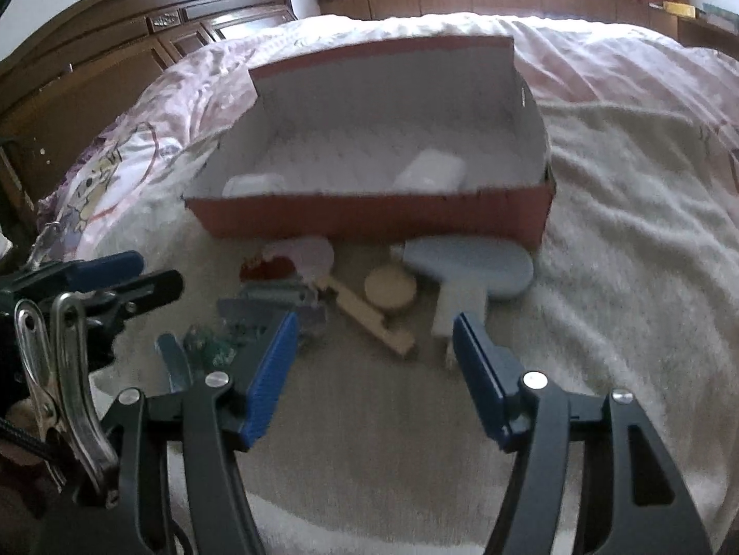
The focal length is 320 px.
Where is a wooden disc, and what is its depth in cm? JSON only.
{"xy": [390, 287], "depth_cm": 18.5}
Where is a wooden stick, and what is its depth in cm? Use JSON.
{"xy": [367, 313], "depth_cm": 17.7}
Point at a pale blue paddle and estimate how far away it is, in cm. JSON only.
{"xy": [469, 272], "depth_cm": 17.1}
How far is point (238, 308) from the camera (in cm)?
18.7
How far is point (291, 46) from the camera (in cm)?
78.6
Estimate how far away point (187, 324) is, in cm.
21.0
